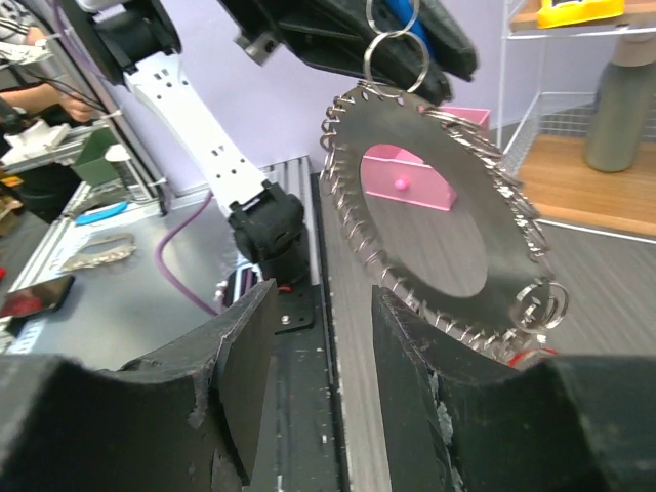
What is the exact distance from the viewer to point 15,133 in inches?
45.58

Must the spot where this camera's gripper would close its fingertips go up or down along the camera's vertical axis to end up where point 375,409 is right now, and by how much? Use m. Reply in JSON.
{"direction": "down", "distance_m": 0.153}

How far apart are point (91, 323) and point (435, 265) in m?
0.53

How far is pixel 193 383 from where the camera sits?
0.06 m

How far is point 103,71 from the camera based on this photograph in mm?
443

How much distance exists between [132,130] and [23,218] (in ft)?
9.06

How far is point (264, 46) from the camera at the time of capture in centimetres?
19.6

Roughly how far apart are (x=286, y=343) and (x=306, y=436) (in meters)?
0.12

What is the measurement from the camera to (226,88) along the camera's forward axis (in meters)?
0.70

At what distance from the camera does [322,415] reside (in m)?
0.43

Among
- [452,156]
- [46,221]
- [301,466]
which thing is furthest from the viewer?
[46,221]

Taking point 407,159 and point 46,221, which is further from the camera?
point 46,221

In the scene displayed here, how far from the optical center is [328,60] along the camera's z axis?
0.18 metres

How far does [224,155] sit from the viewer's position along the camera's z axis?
1.532ft

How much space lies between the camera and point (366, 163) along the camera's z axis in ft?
2.04

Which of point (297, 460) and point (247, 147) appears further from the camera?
point (247, 147)

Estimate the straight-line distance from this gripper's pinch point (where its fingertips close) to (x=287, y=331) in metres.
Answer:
0.38

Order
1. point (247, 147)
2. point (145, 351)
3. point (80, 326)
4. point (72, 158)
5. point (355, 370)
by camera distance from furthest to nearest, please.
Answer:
point (72, 158), point (247, 147), point (80, 326), point (145, 351), point (355, 370)

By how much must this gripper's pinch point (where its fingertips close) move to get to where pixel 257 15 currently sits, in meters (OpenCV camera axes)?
(-0.031, -0.127, 0.039)

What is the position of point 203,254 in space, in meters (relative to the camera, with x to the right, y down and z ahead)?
(-0.210, 0.015, 0.670)

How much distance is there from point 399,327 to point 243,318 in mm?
40

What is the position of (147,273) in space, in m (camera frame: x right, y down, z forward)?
(-0.307, 0.046, 0.671)

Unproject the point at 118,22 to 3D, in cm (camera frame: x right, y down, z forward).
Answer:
(-22.7, -24.1, 42.7)

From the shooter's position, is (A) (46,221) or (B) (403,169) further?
(A) (46,221)

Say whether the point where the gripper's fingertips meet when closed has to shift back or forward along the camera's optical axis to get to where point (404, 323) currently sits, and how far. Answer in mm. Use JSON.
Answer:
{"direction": "back", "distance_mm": 47}

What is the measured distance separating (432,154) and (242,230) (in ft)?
1.14

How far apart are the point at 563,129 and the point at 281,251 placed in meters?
0.49
